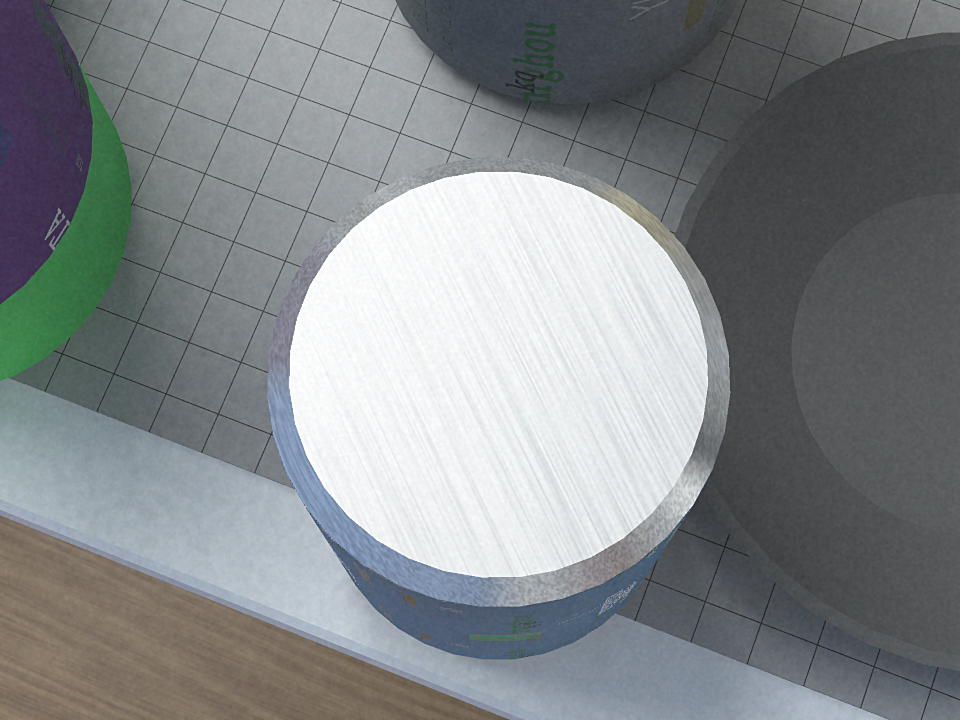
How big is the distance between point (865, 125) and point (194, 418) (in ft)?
0.533

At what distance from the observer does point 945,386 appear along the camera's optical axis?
380mm

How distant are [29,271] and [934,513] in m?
0.197

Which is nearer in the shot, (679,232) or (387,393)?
(387,393)

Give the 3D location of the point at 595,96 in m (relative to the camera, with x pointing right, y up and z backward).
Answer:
(0.026, 0.060, -0.391)

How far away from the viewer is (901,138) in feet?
1.267

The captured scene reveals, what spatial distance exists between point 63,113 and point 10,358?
0.221 ft

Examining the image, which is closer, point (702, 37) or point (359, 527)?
point (359, 527)

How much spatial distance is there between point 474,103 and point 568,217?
0.129 m

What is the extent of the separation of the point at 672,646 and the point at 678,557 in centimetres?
1.9

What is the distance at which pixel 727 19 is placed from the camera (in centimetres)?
39.8

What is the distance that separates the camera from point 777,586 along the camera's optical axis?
37.3 centimetres

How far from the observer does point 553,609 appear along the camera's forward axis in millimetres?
279

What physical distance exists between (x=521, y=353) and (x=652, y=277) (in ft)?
0.080

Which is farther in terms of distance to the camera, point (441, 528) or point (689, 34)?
point (689, 34)

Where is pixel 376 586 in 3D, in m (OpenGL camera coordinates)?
(-0.018, -0.038, -0.293)

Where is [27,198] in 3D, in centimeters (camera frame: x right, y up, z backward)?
(-8.6, 3.1, -32.7)

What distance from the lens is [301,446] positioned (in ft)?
0.884

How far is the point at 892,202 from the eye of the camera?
39.0 centimetres

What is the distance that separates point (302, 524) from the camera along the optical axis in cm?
37.8

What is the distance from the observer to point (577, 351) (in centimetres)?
27.3
